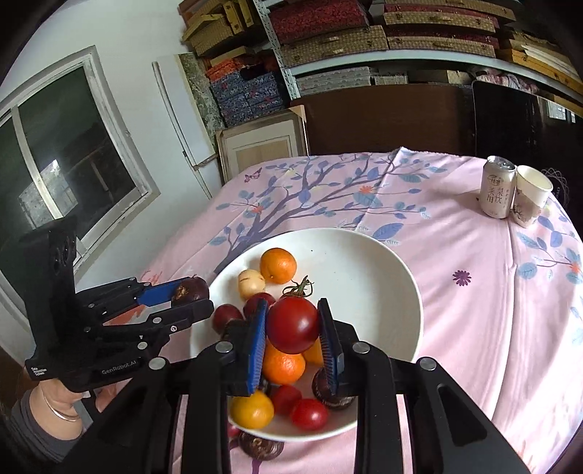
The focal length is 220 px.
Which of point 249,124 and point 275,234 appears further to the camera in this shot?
point 249,124

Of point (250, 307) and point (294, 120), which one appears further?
point (294, 120)

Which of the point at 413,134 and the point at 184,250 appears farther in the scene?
the point at 413,134

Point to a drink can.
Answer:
(497,191)

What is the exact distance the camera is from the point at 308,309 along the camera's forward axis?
11.1 cm

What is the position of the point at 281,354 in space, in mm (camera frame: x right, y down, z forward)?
(-10, 91, 178)

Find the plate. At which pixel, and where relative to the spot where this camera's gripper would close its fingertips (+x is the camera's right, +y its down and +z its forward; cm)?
[364, 263], offset (8.6, -1.9, 13.4)

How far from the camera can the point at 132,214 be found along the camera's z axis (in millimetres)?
1060

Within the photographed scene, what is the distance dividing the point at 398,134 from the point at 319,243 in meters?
0.928

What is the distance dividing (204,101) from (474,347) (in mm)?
1749

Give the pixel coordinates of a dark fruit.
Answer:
(261, 445)

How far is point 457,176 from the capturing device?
1.167 ft

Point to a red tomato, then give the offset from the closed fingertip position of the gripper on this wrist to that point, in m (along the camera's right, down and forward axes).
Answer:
(293, 325), offset (-0.001, 0.001, -0.024)

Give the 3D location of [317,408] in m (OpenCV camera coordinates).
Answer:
(0.019, 0.123, 0.141)

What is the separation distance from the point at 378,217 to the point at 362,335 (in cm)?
20.7

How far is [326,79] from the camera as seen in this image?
0.914m

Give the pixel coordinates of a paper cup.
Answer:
(530, 195)

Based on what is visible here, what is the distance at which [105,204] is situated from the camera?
3.161ft

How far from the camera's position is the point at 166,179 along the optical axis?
1187 millimetres

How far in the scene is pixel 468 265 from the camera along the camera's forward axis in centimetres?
22.4

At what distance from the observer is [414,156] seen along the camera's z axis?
0.457 m

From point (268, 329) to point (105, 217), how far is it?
138.2 centimetres
